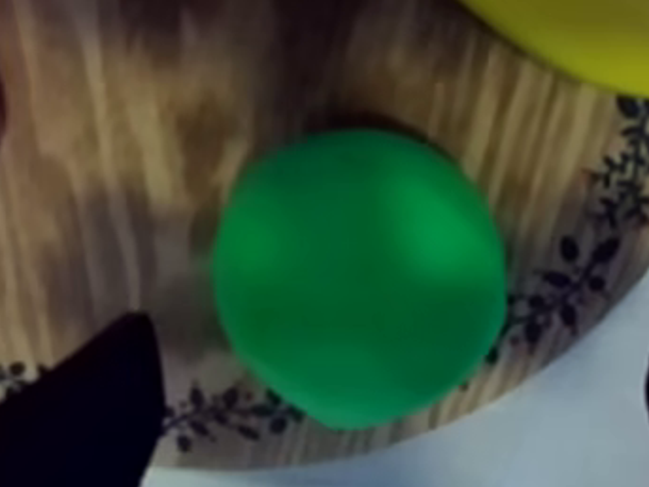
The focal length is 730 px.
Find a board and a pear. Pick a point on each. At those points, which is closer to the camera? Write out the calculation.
Board: pixel (238, 38), depth ≈ 18.5 cm
Pear: pixel (359, 274), depth ≈ 15.1 cm
Comparison: 15.1 < 18.5
Closer: pear
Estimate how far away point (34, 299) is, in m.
0.214
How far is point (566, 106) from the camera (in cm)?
19.1
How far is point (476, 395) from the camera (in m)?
0.227
